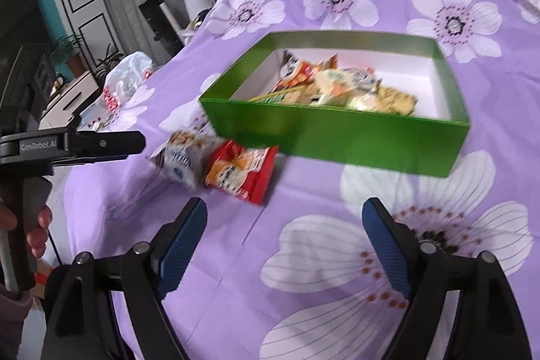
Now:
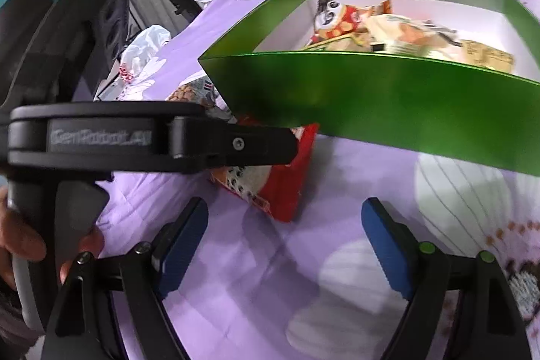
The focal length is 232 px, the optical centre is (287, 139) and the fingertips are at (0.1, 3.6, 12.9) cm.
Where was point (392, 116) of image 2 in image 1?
[325, 141]
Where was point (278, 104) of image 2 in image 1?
[252, 133]
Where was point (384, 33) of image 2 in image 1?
[324, 87]
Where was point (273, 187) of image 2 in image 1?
[249, 184]
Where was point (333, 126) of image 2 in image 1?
[288, 148]
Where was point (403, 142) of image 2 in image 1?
[335, 158]
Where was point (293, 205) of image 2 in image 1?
[262, 196]
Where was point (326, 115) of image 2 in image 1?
[284, 141]
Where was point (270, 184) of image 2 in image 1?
[247, 183]
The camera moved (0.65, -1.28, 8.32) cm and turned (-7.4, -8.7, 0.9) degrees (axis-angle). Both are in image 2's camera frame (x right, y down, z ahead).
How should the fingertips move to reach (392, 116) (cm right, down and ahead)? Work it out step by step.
Same point in image 1: (325, 141)
Lens distortion: too large to triangulate
Depth ≈ 12.1 cm
Right of the camera ≈ 5.9 cm
Down from the camera ≈ -1.3 cm
Offset = (right, down, depth) - fingertips = (5.9, -1.3, 12.1) - (0.1, 3.6, 12.9) = (5.8, -4.9, -0.8) cm
Between the fingers? no
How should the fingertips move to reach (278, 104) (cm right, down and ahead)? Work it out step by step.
Same point in image 1: (252, 133)
Lens distortion: small
Without the rotation = (252, 133) rotated by (7.4, 8.7, -0.9) degrees = (287, 103)
Disparity in x = 287 - 278 = 9 px, too small to triangulate
Depth ≈ 16.1 cm
Right of the camera = (x - centre x) · depth / focal length = (278 - 287) · 16.1 / 232 = -0.6 cm
Down from the camera = (y - centre y) · depth / focal length = (104 - 139) · 16.1 / 232 = -2.4 cm
Offset = (right, down, depth) - fingertips = (-0.6, -2.4, 16.1) - (0.1, 3.6, 12.9) = (-0.7, -6.0, 3.2) cm
Between the fingers? no
